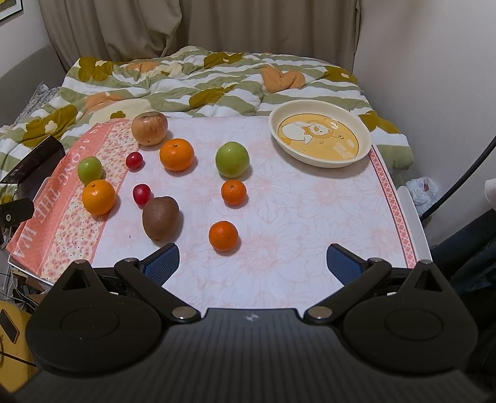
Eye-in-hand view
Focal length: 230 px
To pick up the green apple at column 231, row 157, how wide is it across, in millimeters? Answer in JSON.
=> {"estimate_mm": 52}
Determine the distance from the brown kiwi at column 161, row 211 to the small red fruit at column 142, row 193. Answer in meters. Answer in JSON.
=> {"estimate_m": 0.065}
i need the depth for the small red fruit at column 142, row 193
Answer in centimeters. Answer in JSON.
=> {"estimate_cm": 31.9}
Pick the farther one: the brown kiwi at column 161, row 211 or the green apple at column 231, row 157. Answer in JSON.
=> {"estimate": "green apple"}
